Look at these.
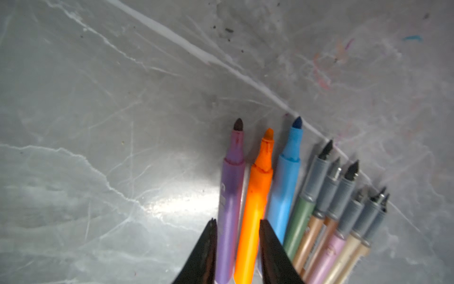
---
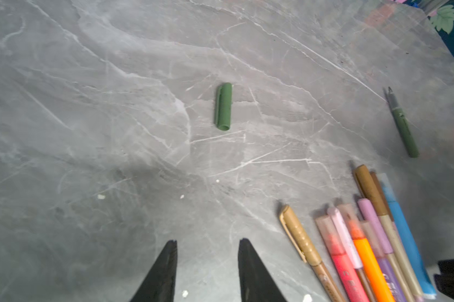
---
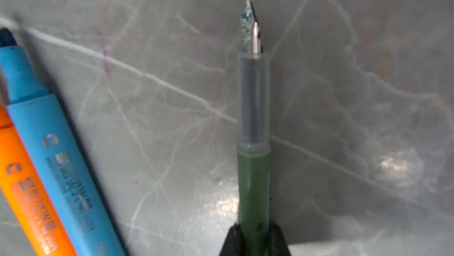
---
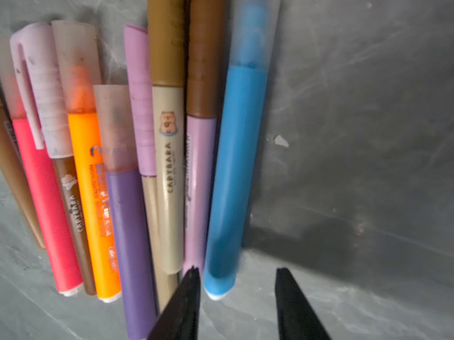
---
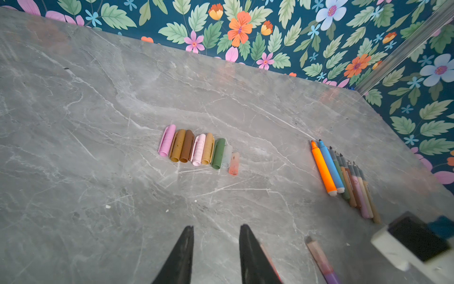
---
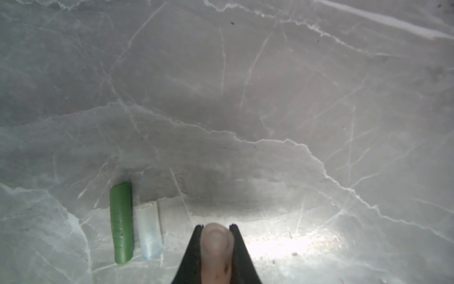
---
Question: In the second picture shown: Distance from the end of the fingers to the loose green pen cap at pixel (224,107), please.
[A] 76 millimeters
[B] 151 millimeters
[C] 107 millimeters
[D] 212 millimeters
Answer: B

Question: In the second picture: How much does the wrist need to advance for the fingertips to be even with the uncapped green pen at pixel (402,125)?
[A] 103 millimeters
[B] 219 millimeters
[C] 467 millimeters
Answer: B

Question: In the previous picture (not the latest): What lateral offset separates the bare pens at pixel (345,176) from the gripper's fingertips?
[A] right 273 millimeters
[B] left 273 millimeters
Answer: A

